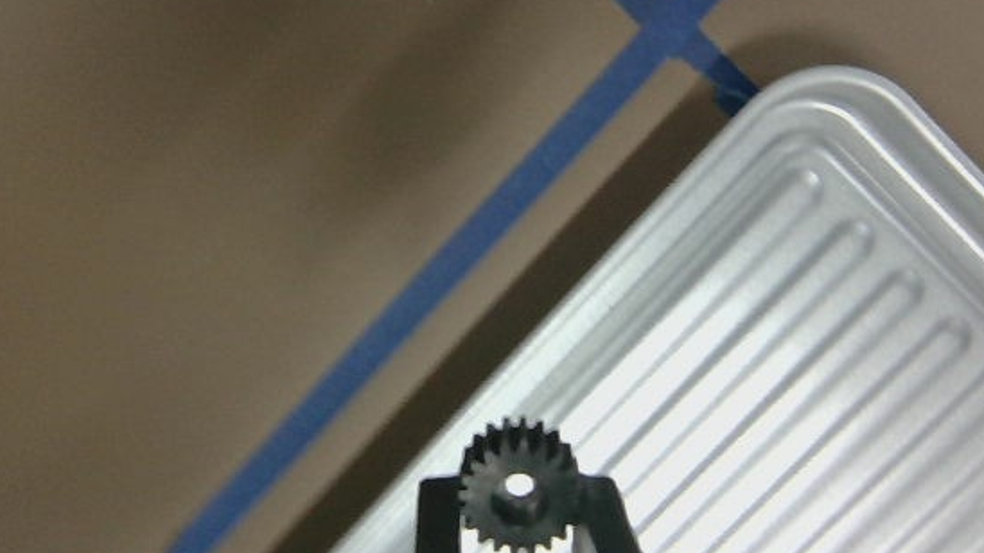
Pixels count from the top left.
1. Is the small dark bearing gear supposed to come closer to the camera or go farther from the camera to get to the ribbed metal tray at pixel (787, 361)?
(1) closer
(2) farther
2
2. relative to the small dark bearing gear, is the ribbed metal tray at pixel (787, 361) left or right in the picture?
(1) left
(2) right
2
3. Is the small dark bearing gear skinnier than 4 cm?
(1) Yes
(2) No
1
